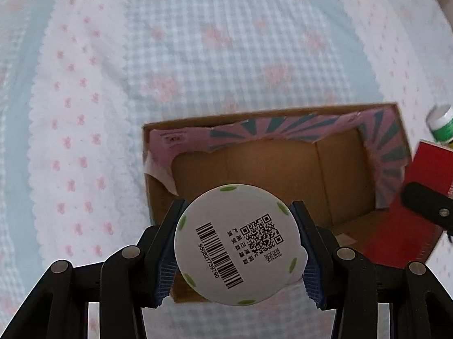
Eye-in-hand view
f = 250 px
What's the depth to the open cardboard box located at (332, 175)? 34.6 cm
